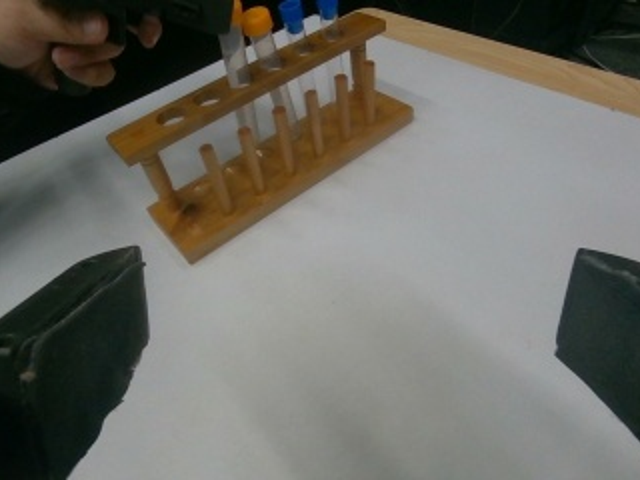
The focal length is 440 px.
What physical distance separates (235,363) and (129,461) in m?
0.07

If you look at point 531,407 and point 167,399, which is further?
point 167,399

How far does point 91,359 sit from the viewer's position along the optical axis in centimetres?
6.9

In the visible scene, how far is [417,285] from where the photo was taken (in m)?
0.28

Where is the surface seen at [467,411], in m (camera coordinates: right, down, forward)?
(0.076, 0.088, 0.226)

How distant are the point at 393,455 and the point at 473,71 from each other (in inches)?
15.26

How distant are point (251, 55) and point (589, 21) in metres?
1.44

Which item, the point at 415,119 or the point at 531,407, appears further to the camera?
the point at 415,119

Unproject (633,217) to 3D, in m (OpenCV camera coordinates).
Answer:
(0.213, -0.016, 0.300)

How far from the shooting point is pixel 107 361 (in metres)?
0.07

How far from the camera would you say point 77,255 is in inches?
13.30

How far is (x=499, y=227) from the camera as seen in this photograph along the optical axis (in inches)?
12.12

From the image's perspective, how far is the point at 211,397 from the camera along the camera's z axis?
0.25 meters

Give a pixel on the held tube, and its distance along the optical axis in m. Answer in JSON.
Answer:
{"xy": [235, 47], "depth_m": 0.291}

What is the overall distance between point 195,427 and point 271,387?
46mm

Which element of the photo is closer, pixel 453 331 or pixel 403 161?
pixel 453 331

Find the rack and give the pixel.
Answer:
[275, 151]

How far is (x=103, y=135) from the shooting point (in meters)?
0.46

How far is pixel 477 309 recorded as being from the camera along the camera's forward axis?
266mm
